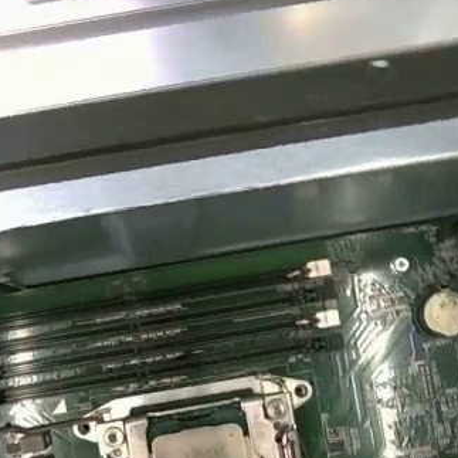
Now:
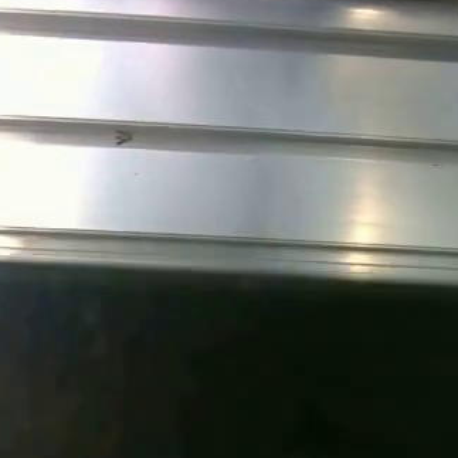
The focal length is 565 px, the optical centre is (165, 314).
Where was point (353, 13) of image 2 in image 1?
out of view
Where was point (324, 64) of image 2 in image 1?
[247, 21]
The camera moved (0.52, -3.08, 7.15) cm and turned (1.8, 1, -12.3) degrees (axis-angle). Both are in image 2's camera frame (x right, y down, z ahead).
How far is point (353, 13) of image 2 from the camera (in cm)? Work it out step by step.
In image 1: out of view, so can't triangulate
Depth ≈ 20.7 cm
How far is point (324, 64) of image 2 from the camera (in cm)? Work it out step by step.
In image 1: (247, 21)
Lens distortion: small
With the camera's turn undone = (247, 21) rotated by (-1.8, -1, 12.3) degrees = (293, 66)
Parallax in x = 293 − 324 = -31 px
Pixels from centre = 293 − 165 = 128 px
Depth = (focal length × move right − pixels from centre × move ahead) ÷ parallax = (565 × 0.52 − 128 × 7.15) ÷ (-31) = (293.8 − 915.2) ÷ (-31) = -621.4 ÷ (-31) = 20.0 cm
